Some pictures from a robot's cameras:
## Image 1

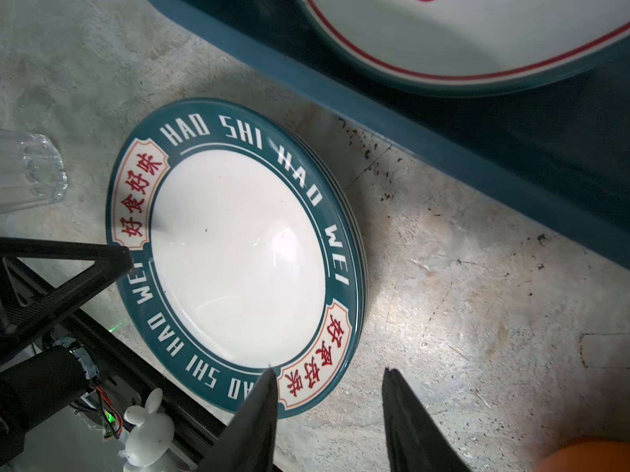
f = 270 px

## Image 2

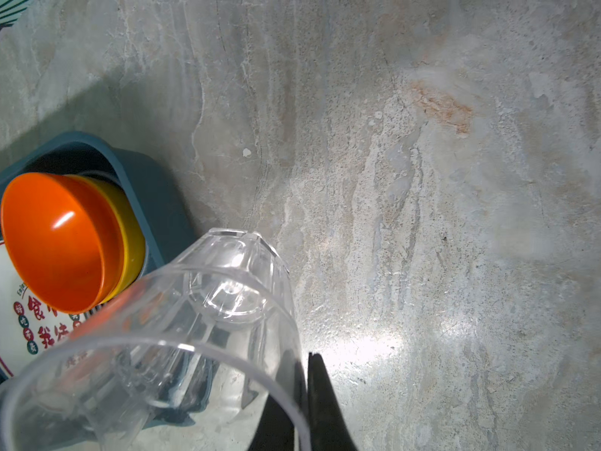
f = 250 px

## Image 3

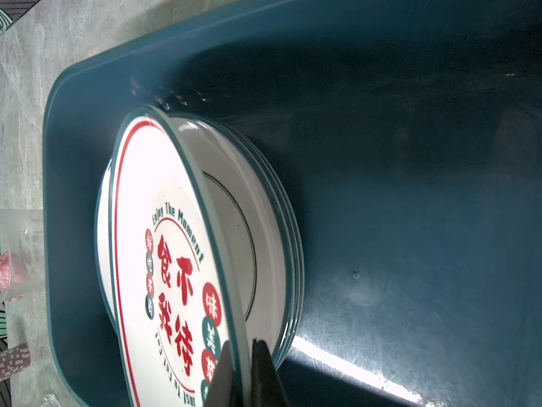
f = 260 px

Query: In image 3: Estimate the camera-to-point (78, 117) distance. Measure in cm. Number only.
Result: 20.6
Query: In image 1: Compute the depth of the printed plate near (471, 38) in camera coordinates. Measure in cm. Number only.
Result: 10.6
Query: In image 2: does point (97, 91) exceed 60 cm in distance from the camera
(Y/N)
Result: N
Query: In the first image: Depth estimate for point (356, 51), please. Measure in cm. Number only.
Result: 11.6
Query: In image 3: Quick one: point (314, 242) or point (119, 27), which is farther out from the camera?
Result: point (119, 27)
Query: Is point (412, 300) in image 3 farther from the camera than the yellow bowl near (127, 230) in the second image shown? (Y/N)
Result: N
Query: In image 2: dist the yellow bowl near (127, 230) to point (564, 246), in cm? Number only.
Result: 34.7
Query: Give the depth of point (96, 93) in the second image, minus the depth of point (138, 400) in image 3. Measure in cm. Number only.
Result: 9.1
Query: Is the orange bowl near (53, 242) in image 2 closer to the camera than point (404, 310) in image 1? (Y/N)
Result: N
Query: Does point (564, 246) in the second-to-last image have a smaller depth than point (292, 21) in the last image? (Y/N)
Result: N
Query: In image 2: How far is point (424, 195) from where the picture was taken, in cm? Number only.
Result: 21.2
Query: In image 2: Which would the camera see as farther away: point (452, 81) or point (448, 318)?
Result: point (448, 318)
